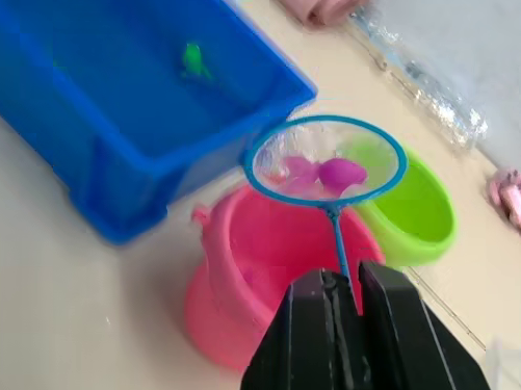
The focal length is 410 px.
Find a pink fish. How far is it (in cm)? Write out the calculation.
Pixel: (342, 175)
Edges: (324, 183), (357, 164)
Apparent size = √((357 - 324)² + (183 - 164)²) = 38 px
Real size ≈ 1.8 cm
Distance = focal length · real size / apparent size = 410 · 1.8 / 38 = 19.4 cm
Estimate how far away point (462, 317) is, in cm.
45.9
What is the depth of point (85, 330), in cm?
24.4
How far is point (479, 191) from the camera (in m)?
0.66
